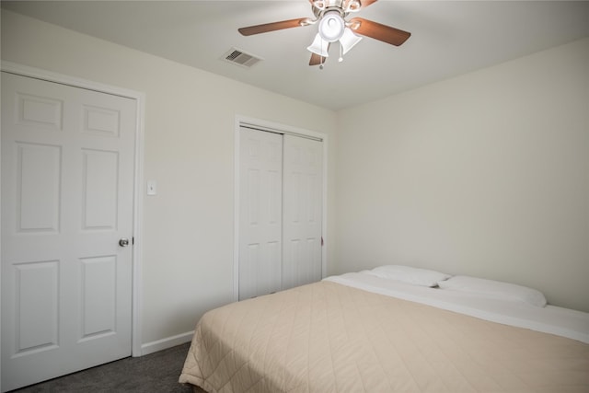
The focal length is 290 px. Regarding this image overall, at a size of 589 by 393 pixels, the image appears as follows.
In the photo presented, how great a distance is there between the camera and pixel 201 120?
8.98 ft

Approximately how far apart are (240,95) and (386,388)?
273 cm

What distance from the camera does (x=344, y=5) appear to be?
5.07 ft

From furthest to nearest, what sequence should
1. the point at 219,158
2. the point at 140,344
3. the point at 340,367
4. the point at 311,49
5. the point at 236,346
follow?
the point at 219,158 > the point at 140,344 > the point at 311,49 > the point at 236,346 > the point at 340,367

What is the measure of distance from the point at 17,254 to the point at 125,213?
0.67 m

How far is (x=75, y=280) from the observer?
2.13 meters

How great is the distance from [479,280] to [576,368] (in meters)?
1.24

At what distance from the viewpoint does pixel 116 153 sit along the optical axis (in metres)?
2.29

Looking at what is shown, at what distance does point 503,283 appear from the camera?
230 cm

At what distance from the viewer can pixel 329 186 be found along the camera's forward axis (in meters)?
3.86

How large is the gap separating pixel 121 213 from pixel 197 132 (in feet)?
3.11

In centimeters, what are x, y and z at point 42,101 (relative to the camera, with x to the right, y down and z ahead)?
(-173, -65, 202)

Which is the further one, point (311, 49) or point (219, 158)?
point (219, 158)

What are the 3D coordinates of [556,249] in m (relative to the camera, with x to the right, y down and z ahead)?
(1.99, 0.41, 2.24)

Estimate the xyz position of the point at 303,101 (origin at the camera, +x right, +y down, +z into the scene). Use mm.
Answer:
(105, -1140, 3543)

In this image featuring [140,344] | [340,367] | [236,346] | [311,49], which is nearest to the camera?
[340,367]

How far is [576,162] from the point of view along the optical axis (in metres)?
2.17

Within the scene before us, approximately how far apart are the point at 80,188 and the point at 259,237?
1652 mm

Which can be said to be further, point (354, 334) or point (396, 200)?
point (396, 200)

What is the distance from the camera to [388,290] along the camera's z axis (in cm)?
231

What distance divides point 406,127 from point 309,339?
2.51 meters

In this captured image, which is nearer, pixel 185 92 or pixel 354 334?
pixel 354 334

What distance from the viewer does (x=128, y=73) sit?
2.35 m
